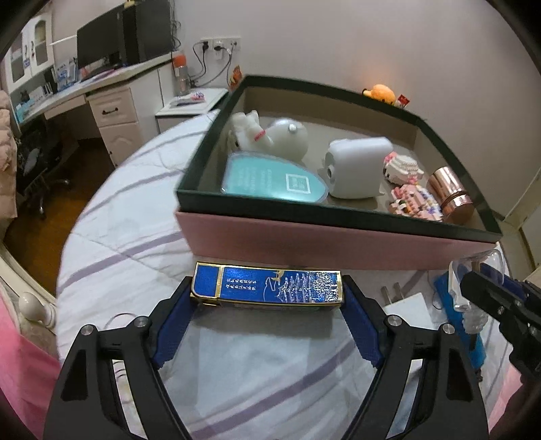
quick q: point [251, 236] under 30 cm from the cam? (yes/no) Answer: yes
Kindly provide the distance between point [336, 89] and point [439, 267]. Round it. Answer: 25 cm
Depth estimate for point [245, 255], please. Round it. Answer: 13 cm
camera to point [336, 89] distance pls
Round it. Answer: 23 cm
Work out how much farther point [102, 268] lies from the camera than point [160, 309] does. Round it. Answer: 3 cm
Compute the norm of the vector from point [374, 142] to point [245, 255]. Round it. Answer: 13 cm
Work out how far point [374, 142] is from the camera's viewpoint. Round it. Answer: 14 cm
